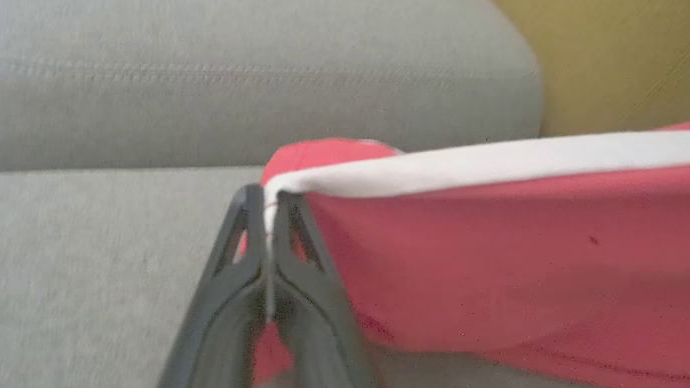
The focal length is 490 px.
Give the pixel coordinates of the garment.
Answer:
[576,266]

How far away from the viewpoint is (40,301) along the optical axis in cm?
16.5

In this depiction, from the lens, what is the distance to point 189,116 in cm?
35.6

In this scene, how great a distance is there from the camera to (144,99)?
0.337 metres

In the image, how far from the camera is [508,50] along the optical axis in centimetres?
50.5

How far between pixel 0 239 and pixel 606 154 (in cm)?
21.5

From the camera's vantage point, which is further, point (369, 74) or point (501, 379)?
point (369, 74)

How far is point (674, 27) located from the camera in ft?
1.564

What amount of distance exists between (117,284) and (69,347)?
29mm

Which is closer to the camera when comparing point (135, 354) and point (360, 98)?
point (135, 354)

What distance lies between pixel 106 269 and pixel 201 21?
0.797ft

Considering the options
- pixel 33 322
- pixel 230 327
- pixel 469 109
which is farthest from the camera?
pixel 469 109

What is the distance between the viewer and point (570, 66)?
0.559 m

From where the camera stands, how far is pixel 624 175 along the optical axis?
0.146 metres

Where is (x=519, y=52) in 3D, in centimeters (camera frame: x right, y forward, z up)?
(17.5, 51.7, 14.4)

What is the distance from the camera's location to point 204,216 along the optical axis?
0.718ft

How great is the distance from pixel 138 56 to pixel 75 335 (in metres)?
0.234

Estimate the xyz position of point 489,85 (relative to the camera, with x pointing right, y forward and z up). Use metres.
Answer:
(0.134, 0.480, 0.103)
